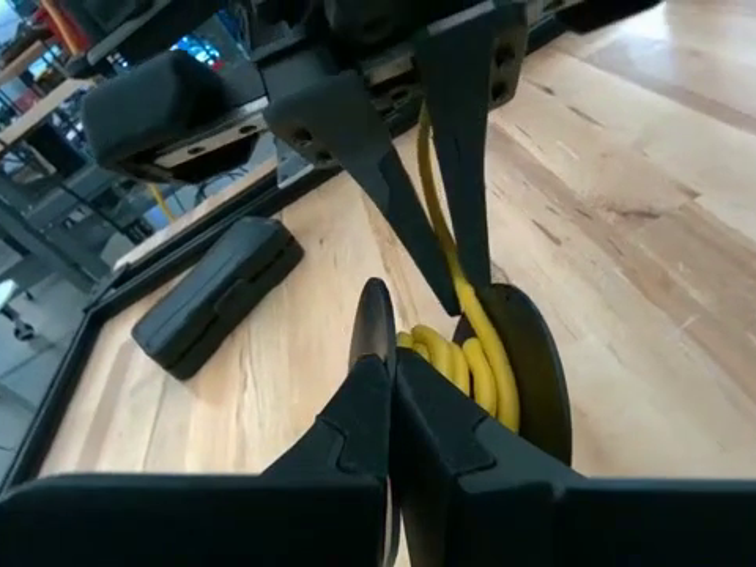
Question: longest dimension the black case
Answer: 15.3 cm

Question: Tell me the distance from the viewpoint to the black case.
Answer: 42.3 cm

